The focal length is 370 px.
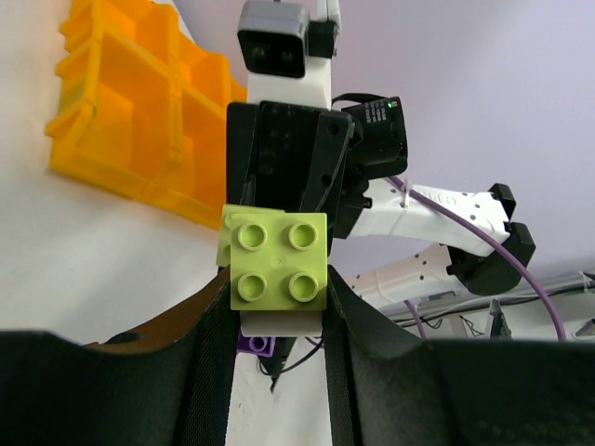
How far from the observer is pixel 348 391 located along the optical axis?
7.5cm

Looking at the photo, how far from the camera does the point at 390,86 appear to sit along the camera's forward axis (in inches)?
27.75

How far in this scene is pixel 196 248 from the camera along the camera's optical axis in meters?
0.56

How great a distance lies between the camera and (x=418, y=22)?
645 mm

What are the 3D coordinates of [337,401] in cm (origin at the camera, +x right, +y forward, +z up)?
(1.0, 9.0, -4.4)

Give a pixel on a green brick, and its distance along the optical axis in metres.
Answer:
[279,249], 0.117 metres

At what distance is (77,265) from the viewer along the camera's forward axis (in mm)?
388

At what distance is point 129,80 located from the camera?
0.49m

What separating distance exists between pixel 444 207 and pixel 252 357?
38.0cm

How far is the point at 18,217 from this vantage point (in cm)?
35.0

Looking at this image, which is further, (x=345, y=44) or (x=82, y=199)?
(x=345, y=44)

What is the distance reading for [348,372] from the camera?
0.244 ft

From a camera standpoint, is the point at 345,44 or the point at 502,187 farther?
the point at 345,44

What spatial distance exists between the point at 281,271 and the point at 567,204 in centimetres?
81.7

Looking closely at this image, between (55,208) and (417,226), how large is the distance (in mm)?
399

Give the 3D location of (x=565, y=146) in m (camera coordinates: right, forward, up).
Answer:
(0.503, 0.672, 0.148)

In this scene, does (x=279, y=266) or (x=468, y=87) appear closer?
(x=279, y=266)

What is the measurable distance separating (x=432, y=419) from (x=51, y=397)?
0.04 metres
